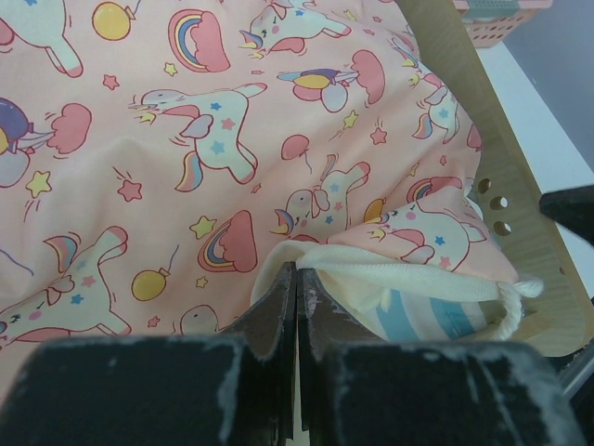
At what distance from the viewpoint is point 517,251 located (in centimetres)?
24.4

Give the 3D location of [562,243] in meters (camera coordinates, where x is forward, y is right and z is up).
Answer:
(0.224, 0.163, -0.014)

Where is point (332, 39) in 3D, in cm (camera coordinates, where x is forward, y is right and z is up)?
(18.6, 1.6, 9.5)

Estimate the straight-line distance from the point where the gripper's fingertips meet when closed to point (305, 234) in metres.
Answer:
0.037

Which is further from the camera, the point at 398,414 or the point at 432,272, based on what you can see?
the point at 432,272

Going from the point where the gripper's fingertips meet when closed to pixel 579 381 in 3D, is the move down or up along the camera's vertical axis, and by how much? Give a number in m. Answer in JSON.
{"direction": "down", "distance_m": 0.149}

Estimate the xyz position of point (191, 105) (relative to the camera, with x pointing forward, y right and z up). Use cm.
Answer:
(15.4, -4.7, 5.0)

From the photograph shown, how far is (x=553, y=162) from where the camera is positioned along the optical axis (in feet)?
1.563

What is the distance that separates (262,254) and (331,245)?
0.046 meters

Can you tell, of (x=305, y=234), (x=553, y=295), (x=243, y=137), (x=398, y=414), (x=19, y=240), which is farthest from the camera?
(x=553, y=295)

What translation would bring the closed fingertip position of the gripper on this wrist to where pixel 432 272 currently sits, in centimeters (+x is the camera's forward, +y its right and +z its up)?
(0.0, 5.6, -0.2)

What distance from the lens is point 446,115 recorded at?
7.73 inches

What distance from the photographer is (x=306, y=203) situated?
0.181 meters

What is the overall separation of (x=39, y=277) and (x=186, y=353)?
0.439ft

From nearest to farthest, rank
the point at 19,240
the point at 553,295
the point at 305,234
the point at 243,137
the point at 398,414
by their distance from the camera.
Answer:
the point at 398,414, the point at 19,240, the point at 243,137, the point at 305,234, the point at 553,295

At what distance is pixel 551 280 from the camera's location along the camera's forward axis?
0.227m

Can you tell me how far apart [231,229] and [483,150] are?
0.188 m

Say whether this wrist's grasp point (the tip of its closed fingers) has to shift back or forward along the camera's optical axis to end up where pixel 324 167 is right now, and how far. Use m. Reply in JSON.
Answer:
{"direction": "forward", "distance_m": 0.034}

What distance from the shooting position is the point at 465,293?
6.15 inches

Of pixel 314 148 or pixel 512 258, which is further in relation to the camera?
pixel 512 258

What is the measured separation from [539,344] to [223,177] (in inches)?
9.04

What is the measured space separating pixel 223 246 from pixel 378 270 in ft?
0.237

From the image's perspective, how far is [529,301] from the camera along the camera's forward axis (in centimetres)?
24.3

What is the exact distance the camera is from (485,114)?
0.245m

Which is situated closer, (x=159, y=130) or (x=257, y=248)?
(x=159, y=130)

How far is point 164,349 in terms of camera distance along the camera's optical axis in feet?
0.109

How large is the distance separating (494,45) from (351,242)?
1.662 feet
